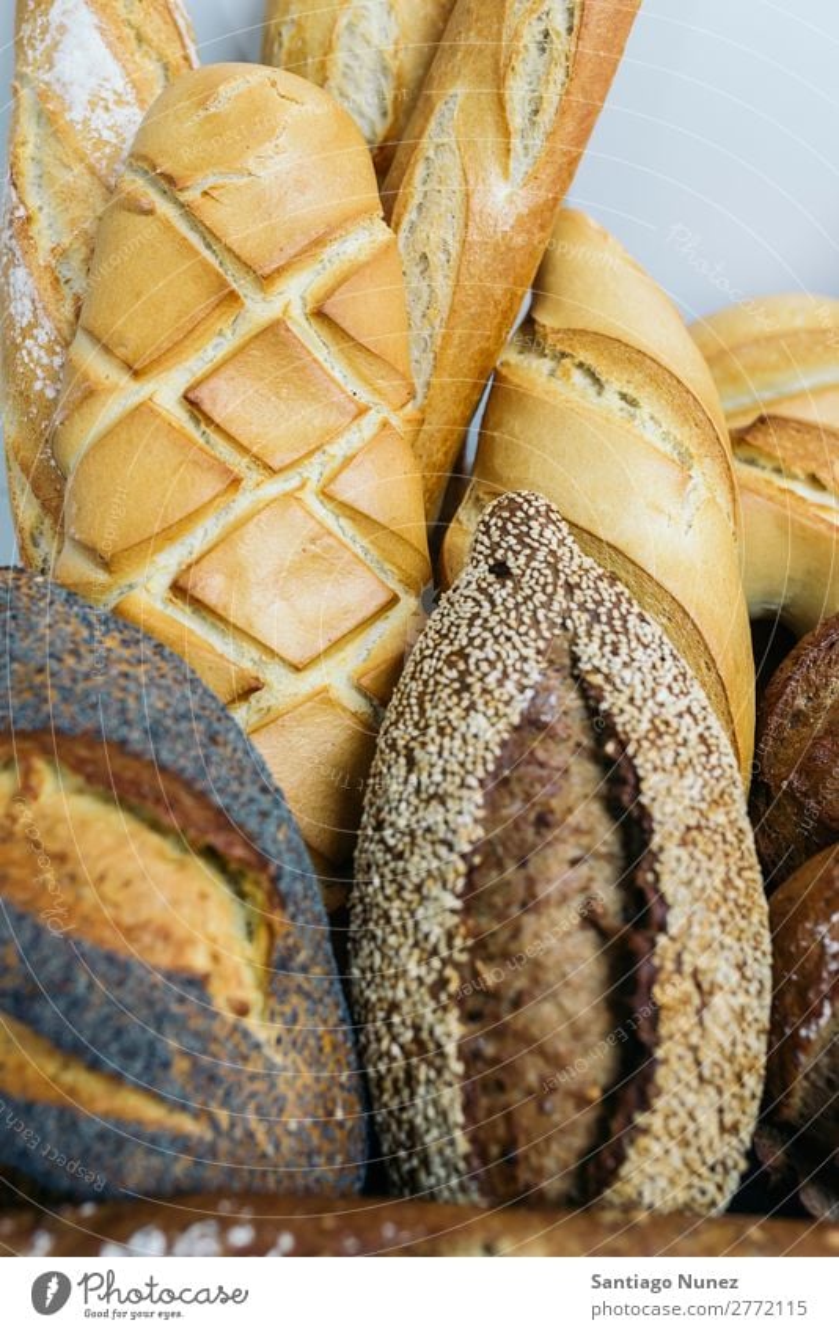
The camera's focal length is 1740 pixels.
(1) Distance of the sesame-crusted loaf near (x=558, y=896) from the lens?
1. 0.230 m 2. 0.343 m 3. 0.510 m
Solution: 3.
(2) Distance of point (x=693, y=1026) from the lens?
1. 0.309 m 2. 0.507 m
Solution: 2.
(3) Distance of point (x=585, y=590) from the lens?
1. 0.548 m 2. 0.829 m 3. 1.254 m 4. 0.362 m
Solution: 1.
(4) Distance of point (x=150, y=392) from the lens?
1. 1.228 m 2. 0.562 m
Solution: 2.
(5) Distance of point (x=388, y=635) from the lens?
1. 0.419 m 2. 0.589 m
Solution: 2.
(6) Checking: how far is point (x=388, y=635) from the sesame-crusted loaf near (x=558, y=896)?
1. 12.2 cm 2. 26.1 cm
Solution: 1.
